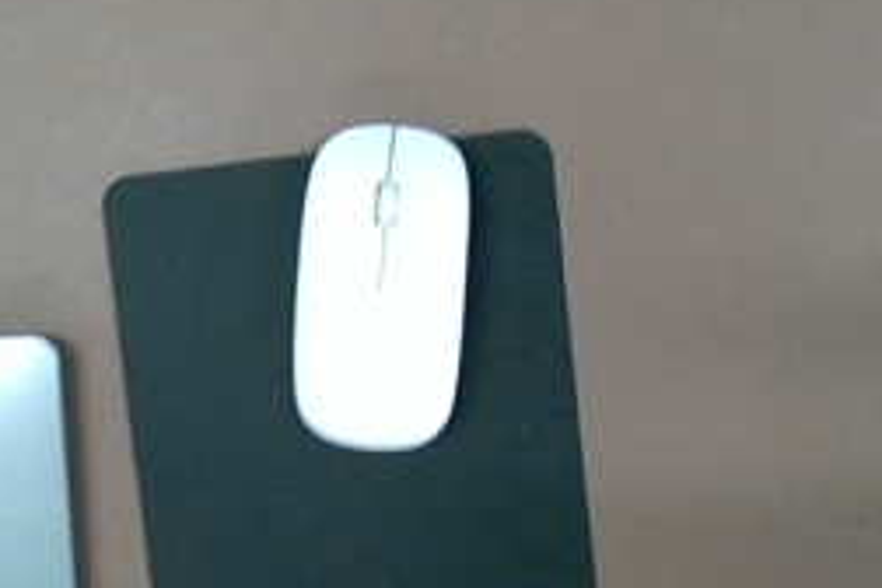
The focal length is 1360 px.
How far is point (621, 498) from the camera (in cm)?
49.6
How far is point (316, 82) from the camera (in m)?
0.490
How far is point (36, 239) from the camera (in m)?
0.501
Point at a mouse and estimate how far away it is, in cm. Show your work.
Position in the image: (386, 197)
Endpoints: (371, 451), (390, 122)
Apparent size = √((390 − 371)² + (451 − 122)²) = 330 px
Real size ≈ 11.6 cm
Depth = focal length × real size / apparent size = 1360 × 11.6 / 330 = 47.8 cm
